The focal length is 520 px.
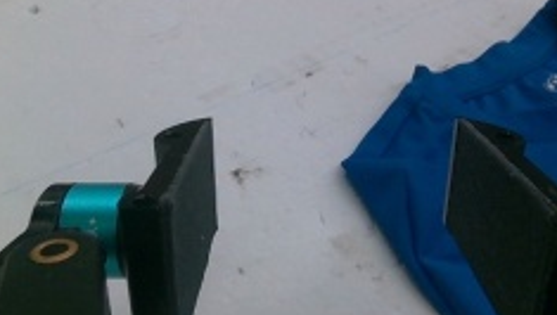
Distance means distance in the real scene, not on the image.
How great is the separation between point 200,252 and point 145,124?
0.485ft

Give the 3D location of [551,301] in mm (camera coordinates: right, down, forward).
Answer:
(41, 22, 77)

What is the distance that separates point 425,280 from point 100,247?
14.0cm

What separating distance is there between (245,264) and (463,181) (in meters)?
0.099

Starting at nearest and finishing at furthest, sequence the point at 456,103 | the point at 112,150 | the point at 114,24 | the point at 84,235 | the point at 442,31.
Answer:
the point at 84,235 < the point at 112,150 < the point at 456,103 < the point at 114,24 < the point at 442,31

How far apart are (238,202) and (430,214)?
7.5 cm

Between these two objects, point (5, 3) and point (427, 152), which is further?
point (5, 3)

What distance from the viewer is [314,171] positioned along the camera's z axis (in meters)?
0.217

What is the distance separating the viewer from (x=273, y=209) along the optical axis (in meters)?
0.202

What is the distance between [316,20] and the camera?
296 mm

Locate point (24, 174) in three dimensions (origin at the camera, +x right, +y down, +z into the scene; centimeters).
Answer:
(-9.9, 0.6, 20.1)

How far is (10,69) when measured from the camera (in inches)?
9.51

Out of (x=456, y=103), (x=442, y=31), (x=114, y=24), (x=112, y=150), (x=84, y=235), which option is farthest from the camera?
(x=442, y=31)

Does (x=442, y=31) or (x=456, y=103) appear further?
(x=442, y=31)

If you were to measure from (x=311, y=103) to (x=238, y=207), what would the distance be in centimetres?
7.2

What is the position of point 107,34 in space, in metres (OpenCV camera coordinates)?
(-0.088, -0.064, 0.267)

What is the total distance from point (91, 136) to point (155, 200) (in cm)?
15.7

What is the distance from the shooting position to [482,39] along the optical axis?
0.302m

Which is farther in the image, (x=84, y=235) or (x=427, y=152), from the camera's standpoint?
(x=427, y=152)

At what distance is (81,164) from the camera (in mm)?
208

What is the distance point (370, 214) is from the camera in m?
0.205

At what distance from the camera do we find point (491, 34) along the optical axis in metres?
0.306

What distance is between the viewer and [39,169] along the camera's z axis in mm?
204
